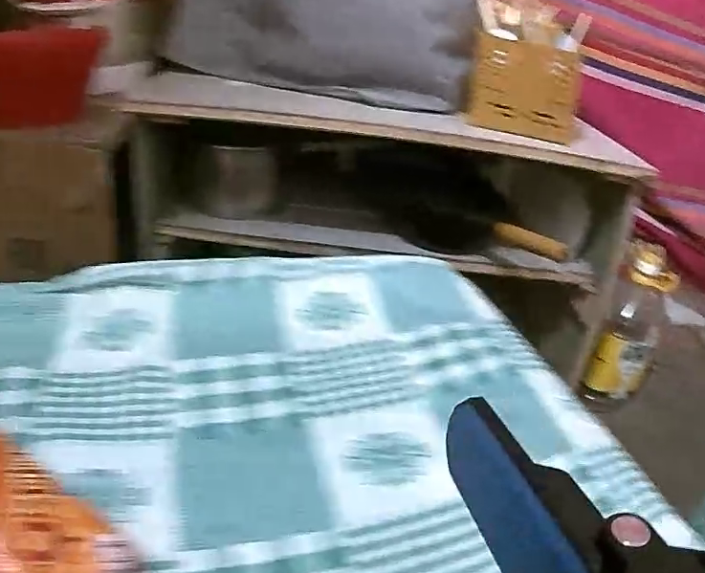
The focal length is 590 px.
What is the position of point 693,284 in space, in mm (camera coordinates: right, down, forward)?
(949, 14, 1430)

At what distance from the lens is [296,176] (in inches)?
41.58

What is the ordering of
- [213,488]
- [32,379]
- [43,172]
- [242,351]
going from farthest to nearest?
[43,172] → [242,351] → [32,379] → [213,488]

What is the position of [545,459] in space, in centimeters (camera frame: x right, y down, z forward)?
(12.3, 10.5, 34.0)

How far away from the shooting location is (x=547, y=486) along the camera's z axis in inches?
3.46

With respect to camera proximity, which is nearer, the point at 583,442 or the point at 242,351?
the point at 583,442

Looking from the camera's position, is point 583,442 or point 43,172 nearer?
point 583,442

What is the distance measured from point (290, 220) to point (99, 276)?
536 millimetres

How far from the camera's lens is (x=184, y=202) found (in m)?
0.917

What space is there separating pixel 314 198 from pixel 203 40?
0.327 m

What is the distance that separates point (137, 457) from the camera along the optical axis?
29.9cm

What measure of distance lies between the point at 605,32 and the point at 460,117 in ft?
1.580

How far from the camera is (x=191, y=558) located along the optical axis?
0.252 metres

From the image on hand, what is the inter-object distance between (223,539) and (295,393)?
0.123 meters

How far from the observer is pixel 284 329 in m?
0.429

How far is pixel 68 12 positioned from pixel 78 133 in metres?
0.289

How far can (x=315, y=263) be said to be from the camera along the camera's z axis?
19.66 inches

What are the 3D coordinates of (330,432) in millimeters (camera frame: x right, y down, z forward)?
(-11, 87, 346)

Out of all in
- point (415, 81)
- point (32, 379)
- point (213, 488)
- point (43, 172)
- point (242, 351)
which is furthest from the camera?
point (415, 81)

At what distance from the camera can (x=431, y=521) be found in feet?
0.967

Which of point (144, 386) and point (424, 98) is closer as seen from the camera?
point (144, 386)

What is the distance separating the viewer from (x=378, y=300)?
18.76 inches

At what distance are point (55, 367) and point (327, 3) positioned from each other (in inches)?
25.49
